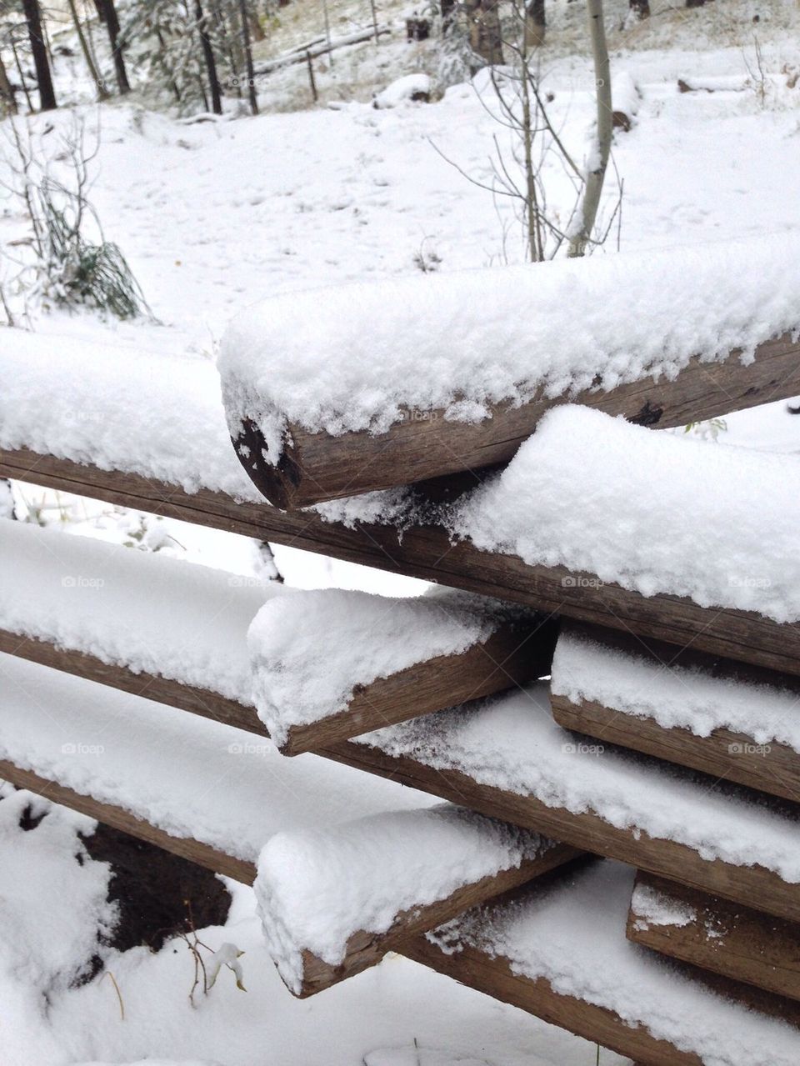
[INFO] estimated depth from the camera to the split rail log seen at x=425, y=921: 137 centimetres
